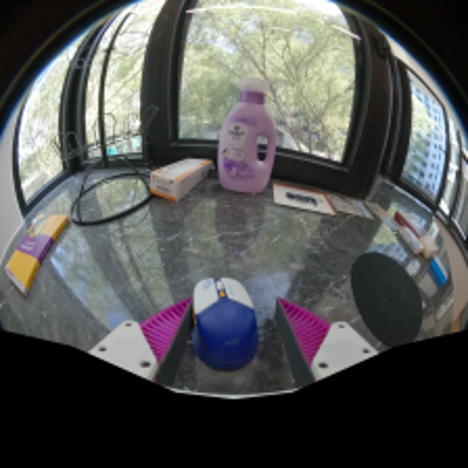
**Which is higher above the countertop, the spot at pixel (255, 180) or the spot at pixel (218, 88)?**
the spot at pixel (218, 88)

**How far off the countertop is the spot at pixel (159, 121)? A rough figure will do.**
around 6 inches

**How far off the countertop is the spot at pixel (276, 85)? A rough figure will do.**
around 11 inches

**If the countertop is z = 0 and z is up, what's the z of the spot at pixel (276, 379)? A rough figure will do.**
around 0 inches

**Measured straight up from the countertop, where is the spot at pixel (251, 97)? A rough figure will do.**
around 9 inches

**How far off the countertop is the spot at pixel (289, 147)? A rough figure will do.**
around 4 inches

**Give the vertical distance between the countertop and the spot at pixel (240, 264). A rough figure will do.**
around 0 inches

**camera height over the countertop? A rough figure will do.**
around 8 inches

